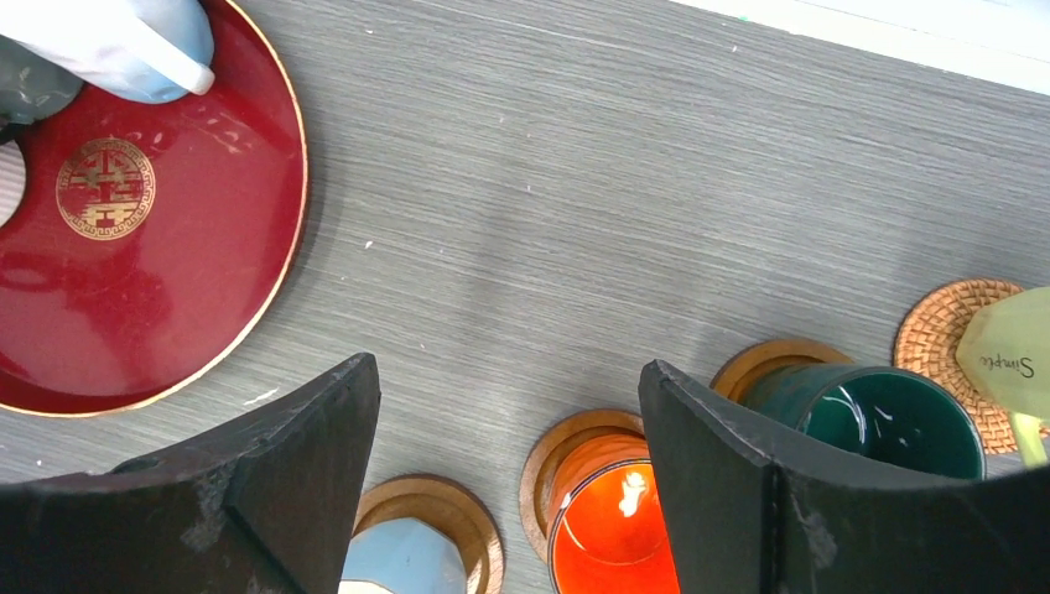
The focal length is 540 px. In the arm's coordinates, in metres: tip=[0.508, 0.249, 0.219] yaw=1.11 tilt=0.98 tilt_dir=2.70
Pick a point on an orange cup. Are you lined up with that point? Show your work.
Orange cup: pixel (611, 557)
Going straight down, the gripper lands at: (524, 364)
Offset right in the image ≈ 0.052 m
Offset up in the image ≈ -0.116 m
Image right, in the arm's axes = (cos(yaw), sin(yaw)) = (cos(1.11), sin(1.11)) = (0.445, 0.896)
Image up, in the arm's axes = (-sin(yaw), cos(yaw)) = (-0.896, 0.445)
Move = offset right · image right + offset up · image up = 0.052 · (0.445, 0.896) + (-0.116) · (-0.896, 0.445) = (0.127, -0.005) m
New position = tip + move = (0.508, 0.249) + (0.127, -0.005) = (0.635, 0.244) m
Distance to move = √(0.127² + (-0.005)²) = 0.127 m
Lined up (within 0.02 m)? 0.127 ≥ 0.02, so no
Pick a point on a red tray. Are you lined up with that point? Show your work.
Red tray: pixel (151, 232)
Going straight down, the gripper lands at: (524, 364)
Offset right in the image ≈ -0.251 m
Offset up in the image ≈ 0.090 m
Image right, in the arm's axes = (cos(yaw), sin(yaw)) = (cos(1.11), sin(1.11)) = (0.445, 0.896)
Image up, in the arm's axes = (-sin(yaw), cos(yaw)) = (-0.896, 0.445)
Move = offset right · image right + offset up · image up = -0.251 · (0.445, 0.896) + 0.090 · (-0.896, 0.445) = (-0.192, -0.185) m
New position = tip + move = (0.508, 0.249) + (-0.192, -0.185) = (0.316, 0.064) m
Distance to move = √((-0.192)² + (-0.185)²) = 0.267 m
Lined up (within 0.02 m)? 0.267 ≥ 0.02, so no
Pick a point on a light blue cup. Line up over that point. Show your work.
Light blue cup: pixel (403, 557)
Going straight down, the gripper lands at: (524, 364)
Offset right in the image ≈ -0.057 m
Offset up in the image ≈ -0.093 m
Image right, in the arm's axes = (cos(yaw), sin(yaw)) = (cos(1.11), sin(1.11)) = (0.445, 0.896)
Image up, in the arm's axes = (-sin(yaw), cos(yaw)) = (-0.896, 0.445)
Move = offset right · image right + offset up · image up = -0.057 · (0.445, 0.896) + (-0.093) · (-0.896, 0.445) = (0.058, -0.092) m
New position = tip + move = (0.508, 0.249) + (0.058, -0.092) = (0.566, 0.157) m
Distance to move = √(0.058² + (-0.092)²) = 0.109 m
Lined up before moving (within 0.02 m)? 0.109 ≥ 0.02, so no
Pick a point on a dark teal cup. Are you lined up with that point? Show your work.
Dark teal cup: pixel (877, 411)
Going straight down, the gripper lands at: (524, 364)
Offset right in the image ≈ 0.202 m
Offset up in the image ≈ -0.028 m
Image right, in the arm's axes = (cos(yaw), sin(yaw)) = (cos(1.11), sin(1.11)) = (0.445, 0.896)
Image up, in the arm's axes = (-sin(yaw), cos(yaw)) = (-0.896, 0.445)
Move = offset right · image right + offset up · image up = 0.202 · (0.445, 0.896) + (-0.028) · (-0.896, 0.445) = (0.115, 0.169) m
New position = tip + move = (0.508, 0.249) + (0.115, 0.169) = (0.623, 0.418) m
Distance to move = √(0.115² + 0.169²) = 0.204 m
Lined up (within 0.02 m)? 0.204 ≥ 0.02, so no
